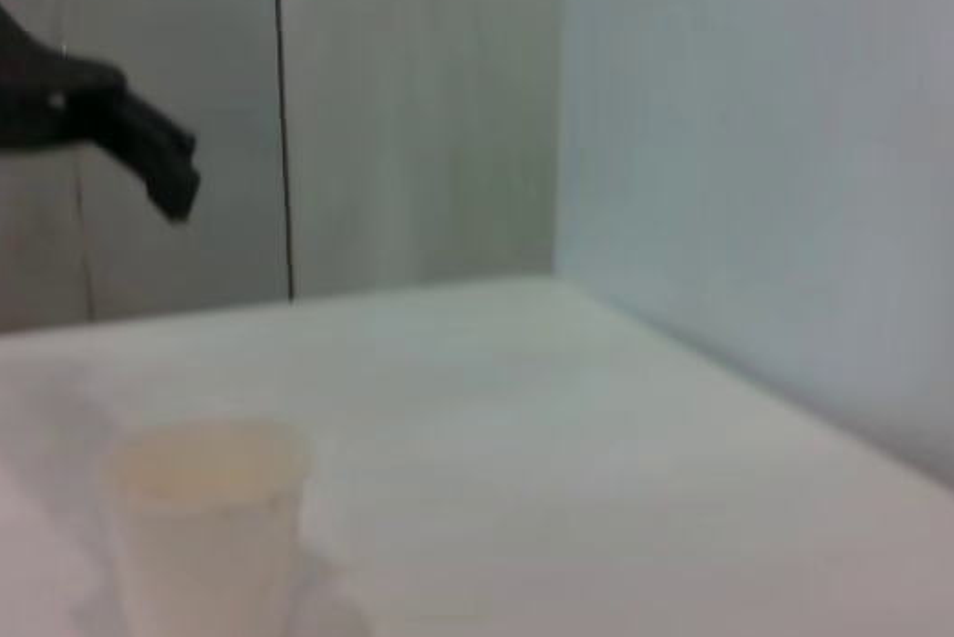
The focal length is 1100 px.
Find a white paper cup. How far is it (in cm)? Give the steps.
Pixel: (205, 537)
Edge pixels: (114, 546), (298, 546)
Size in pixels = 298 − 114 = 184 px
True size ≈ 6.3 cm
Distance from the camera = focal length × true size ÷ size in pixels = 1100 × 6.3 ÷ 184 = 37.7 cm
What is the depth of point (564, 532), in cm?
52.6
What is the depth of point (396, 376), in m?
0.71
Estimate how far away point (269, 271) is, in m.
1.99
